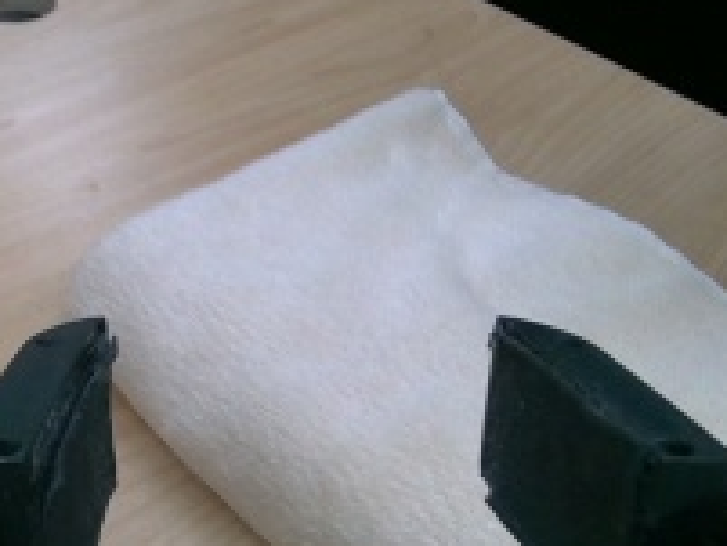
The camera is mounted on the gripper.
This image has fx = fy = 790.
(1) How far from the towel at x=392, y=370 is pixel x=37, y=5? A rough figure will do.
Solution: approximately 0.34 metres
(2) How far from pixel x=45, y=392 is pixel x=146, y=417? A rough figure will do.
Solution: approximately 0.16 metres
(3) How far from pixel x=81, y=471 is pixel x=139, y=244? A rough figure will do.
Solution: approximately 0.17 metres
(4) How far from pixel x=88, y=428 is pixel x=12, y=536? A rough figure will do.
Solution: approximately 0.02 metres
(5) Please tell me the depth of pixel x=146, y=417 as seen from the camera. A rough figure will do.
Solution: approximately 0.23 metres
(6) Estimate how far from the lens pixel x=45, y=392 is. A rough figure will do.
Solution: approximately 0.08 metres
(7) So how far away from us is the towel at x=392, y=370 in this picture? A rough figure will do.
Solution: approximately 0.22 metres
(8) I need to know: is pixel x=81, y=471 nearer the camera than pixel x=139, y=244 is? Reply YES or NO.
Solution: YES
